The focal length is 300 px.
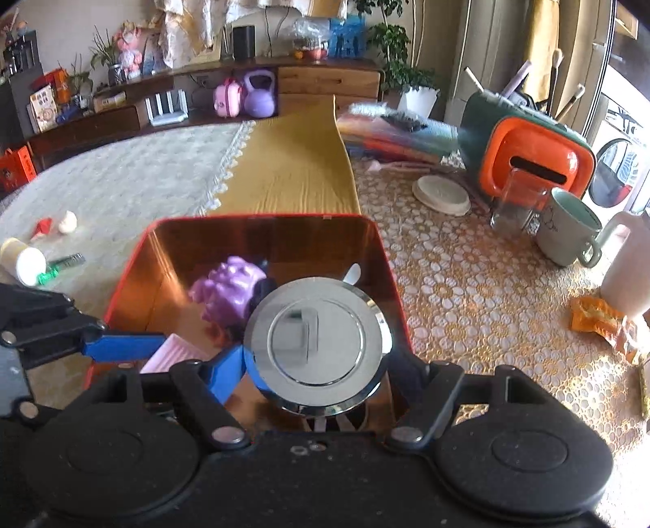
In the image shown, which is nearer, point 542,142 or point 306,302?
point 306,302

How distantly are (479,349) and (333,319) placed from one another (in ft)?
0.528

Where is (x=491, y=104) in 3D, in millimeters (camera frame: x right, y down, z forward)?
(226, -226, 302)

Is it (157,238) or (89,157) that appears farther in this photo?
(89,157)

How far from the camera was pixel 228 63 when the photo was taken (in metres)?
1.274

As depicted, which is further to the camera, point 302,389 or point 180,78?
point 180,78

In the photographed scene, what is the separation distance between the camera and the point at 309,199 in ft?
1.148

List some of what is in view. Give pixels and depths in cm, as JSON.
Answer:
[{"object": "round chrome lid", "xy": [317, 341], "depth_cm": 13.2}, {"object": "desk", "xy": [467, 292], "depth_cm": 26.8}]

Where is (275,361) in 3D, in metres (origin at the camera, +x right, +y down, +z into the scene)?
(-0.019, 0.037, 0.127)

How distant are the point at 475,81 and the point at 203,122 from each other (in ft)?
4.870

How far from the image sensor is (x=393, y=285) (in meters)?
0.181

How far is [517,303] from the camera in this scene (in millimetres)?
259

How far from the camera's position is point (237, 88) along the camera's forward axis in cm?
132.1

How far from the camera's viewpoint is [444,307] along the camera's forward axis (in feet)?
0.835

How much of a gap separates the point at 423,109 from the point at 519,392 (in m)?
1.647

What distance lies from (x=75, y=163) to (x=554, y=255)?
855 millimetres

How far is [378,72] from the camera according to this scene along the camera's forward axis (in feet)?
3.933

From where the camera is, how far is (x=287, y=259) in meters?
0.258
